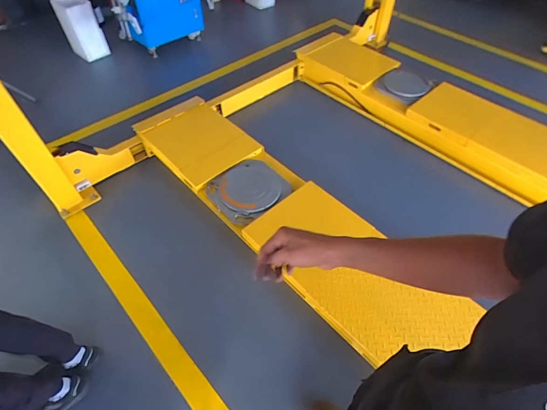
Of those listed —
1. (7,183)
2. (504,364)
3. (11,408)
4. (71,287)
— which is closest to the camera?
(504,364)

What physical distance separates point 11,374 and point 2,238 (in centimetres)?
87.3

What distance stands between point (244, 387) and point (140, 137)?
1524mm

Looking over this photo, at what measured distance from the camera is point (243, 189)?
1.768m

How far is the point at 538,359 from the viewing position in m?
0.210

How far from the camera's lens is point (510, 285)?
478mm

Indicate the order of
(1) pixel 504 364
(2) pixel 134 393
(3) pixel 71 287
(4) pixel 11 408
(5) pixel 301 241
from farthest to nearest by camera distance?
(3) pixel 71 287
(2) pixel 134 393
(4) pixel 11 408
(5) pixel 301 241
(1) pixel 504 364

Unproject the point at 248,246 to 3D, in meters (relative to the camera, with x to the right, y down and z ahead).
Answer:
(-0.122, 0.202, 1.603)

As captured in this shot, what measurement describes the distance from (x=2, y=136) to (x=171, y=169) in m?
0.765

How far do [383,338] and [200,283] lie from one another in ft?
2.754

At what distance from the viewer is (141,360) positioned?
1.451m

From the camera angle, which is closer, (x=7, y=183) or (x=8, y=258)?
(x=8, y=258)

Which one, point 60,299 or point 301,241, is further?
point 60,299

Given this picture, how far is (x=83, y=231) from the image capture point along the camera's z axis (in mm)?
1800

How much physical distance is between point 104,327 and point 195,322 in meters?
0.414

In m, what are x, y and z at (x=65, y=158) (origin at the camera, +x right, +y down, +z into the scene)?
(-1.096, -0.244, 1.751)

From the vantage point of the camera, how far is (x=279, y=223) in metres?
1.718

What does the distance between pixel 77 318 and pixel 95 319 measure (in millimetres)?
69

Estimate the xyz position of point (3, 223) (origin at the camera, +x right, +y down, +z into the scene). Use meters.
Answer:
(-1.418, 0.099, 1.754)

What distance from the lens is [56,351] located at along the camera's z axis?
1.238 m

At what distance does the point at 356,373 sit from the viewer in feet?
4.292

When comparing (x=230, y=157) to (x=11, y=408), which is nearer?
(x=11, y=408)

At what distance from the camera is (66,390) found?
1.273 metres
